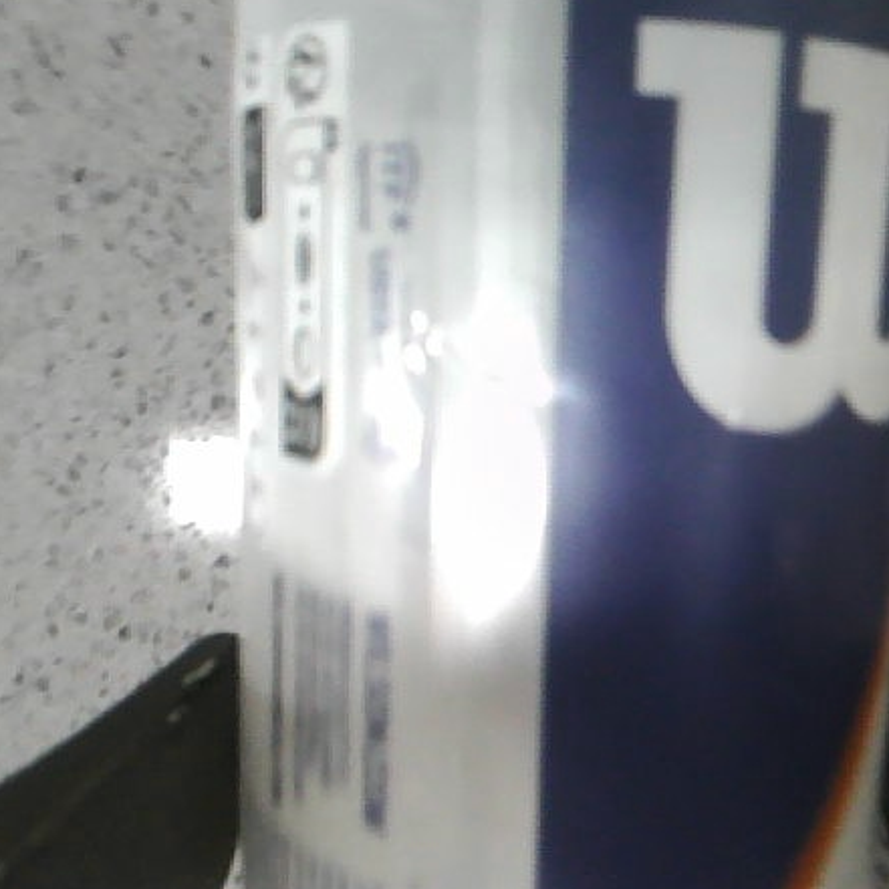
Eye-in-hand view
Does the can located at (589, 232) lie closer than 9 cm to the tips of the claw? yep
